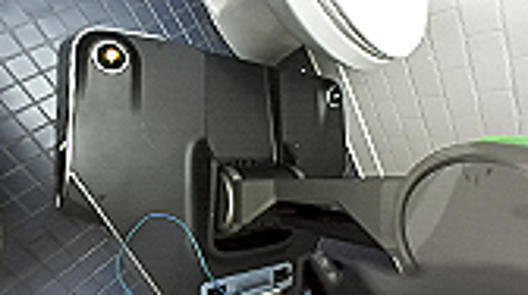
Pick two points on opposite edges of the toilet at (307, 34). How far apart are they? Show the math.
Actual size ≈ 55.2 cm
Endpoints: (221, 34), (422, 34)
Size in pixels = 422 − 221 = 201 px
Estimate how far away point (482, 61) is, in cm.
70.3
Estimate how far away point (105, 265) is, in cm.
73.4
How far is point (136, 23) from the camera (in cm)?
74.6
